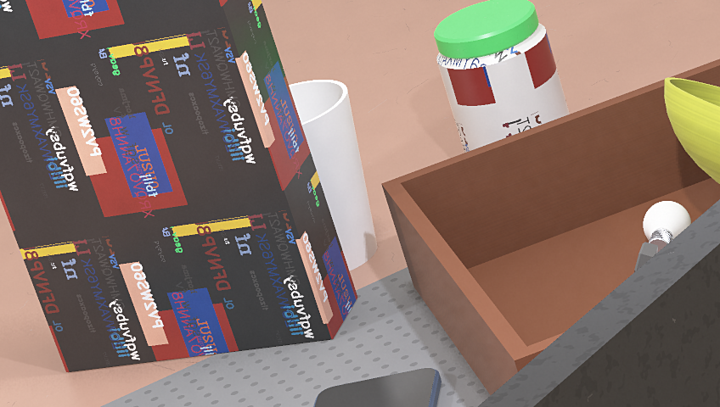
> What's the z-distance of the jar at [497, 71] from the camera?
5.6 feet
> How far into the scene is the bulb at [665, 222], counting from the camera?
5.1 feet
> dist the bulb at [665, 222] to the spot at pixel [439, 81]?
1.5 feet
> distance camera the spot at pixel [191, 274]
5.3 feet
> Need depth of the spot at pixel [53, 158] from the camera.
5.3 feet
